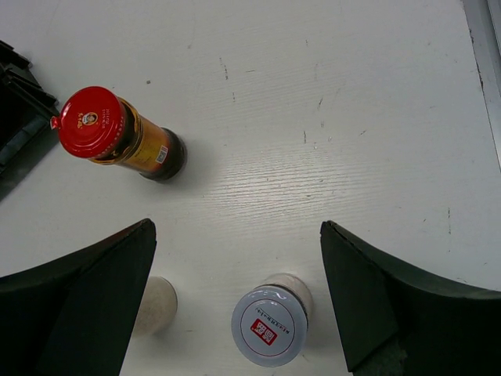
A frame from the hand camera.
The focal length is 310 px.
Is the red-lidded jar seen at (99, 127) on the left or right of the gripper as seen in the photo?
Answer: left
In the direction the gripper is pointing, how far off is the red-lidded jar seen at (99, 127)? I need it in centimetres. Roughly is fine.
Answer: 13
